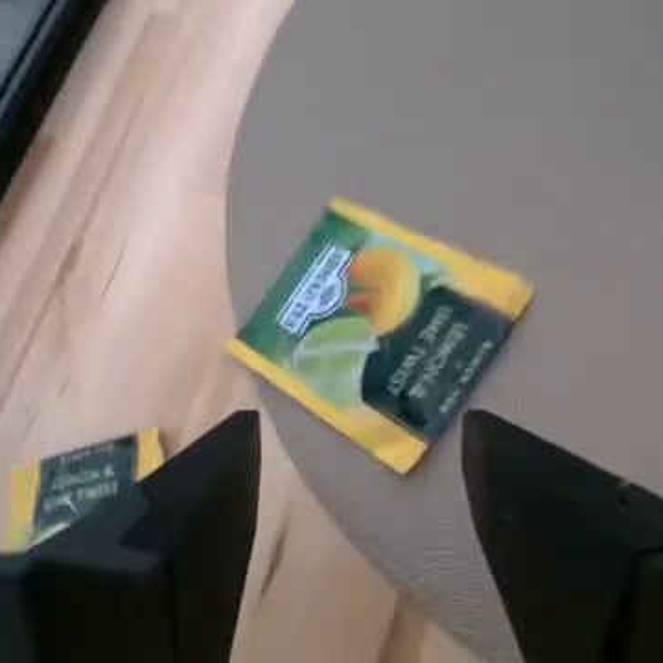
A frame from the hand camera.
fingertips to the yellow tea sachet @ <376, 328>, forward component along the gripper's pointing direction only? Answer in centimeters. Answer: 7.1
